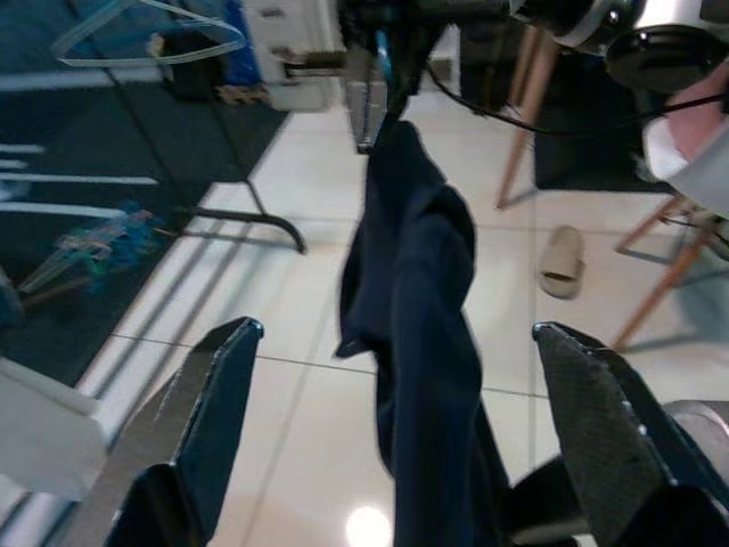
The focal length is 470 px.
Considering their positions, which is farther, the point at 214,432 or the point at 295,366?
the point at 295,366

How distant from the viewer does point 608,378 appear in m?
0.082

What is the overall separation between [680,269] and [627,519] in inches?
41.00

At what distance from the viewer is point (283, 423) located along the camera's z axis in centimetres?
112.4

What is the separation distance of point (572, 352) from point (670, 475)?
30 millimetres

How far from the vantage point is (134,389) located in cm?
123.6

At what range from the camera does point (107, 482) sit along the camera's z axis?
65 mm

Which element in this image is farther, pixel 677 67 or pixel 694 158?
pixel 694 158

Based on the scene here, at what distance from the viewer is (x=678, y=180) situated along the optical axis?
801mm

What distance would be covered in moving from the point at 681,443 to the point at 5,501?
1433 millimetres

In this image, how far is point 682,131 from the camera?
0.872 m

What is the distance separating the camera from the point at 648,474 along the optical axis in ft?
0.227

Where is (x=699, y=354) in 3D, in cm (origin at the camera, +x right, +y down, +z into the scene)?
(78.5, 19.1, 105.9)

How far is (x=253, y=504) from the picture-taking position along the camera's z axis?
1011 mm

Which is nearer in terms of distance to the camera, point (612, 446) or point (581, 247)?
point (612, 446)

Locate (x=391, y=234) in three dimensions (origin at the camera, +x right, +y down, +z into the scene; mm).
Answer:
(17, -27, 312)

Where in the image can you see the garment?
(415,296)

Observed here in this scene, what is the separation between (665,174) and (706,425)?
26.07 inches
